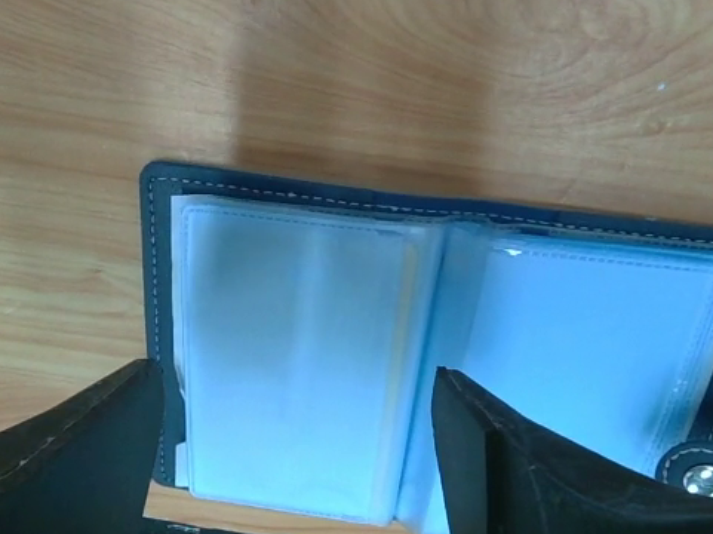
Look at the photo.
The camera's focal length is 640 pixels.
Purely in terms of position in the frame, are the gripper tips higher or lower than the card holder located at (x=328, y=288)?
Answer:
Lower.
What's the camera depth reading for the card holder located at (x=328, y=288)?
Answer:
~15.8 centimetres.
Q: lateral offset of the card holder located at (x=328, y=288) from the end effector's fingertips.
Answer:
Right by 0.8 centimetres.
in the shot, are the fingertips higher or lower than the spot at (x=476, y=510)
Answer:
Higher.
